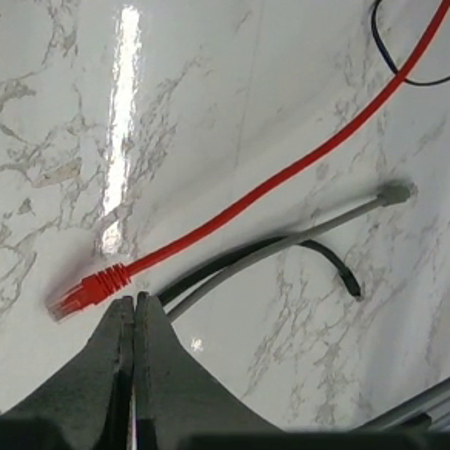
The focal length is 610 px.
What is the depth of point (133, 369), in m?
0.10
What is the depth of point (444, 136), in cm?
47.0
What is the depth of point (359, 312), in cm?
50.2
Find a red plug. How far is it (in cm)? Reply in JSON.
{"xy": [94, 288], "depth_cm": 31.5}
